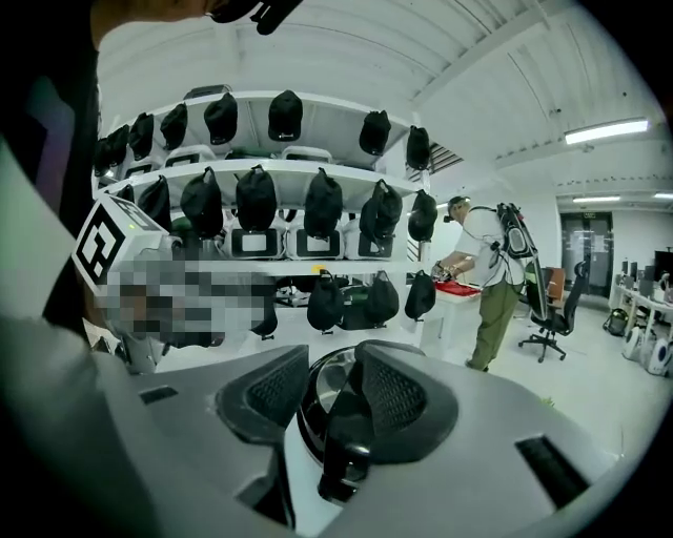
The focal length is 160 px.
From where this photo was taken, how far away is the spot at (x=471, y=179) in inches? Just the number.
107.1
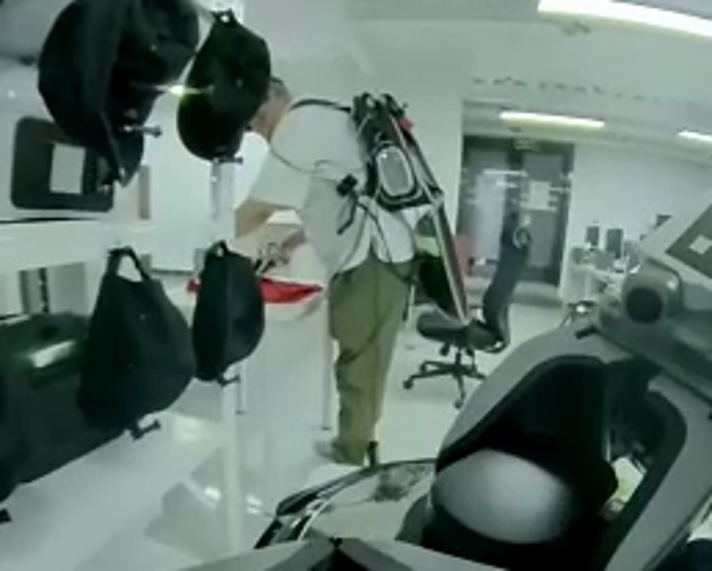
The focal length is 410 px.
From where this photo was taken, how far away is the spot at (x=429, y=42) in inches? Just the number.
145.9
